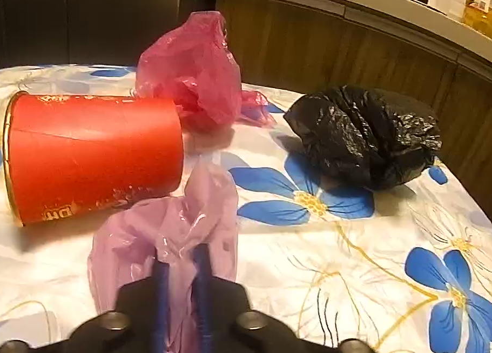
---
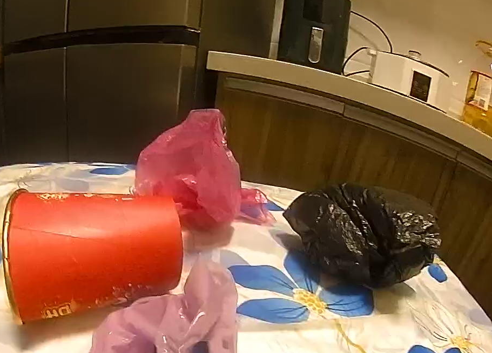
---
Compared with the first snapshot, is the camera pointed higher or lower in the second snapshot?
Higher.
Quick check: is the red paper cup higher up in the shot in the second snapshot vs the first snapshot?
No.
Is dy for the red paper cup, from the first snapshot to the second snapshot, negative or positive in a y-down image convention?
Positive.
